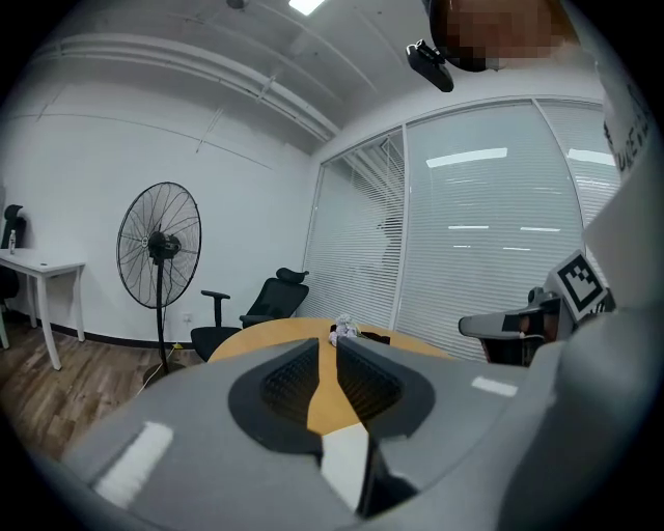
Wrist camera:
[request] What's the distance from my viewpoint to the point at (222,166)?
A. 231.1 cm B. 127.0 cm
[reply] B
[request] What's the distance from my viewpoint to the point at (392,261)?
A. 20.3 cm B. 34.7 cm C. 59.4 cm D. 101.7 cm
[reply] D
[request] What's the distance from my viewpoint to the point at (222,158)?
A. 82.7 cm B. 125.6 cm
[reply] B
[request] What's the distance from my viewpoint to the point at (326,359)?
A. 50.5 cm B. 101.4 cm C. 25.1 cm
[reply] A
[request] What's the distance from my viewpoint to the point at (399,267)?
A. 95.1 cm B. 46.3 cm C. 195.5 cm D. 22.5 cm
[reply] A
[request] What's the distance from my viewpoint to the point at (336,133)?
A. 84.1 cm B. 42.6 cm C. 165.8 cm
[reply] C
